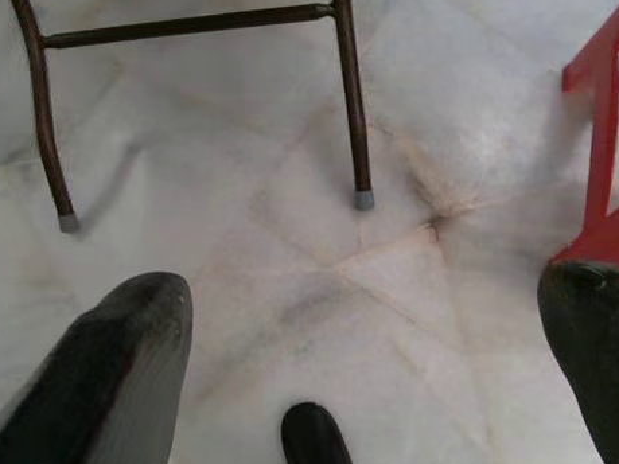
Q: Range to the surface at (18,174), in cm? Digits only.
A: 80.6
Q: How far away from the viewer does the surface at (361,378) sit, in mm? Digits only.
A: 652
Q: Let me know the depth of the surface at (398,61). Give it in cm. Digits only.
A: 75.8
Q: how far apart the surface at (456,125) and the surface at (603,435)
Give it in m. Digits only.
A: 0.679
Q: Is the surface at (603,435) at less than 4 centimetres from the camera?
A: No.
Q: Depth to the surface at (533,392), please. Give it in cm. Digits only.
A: 62.2
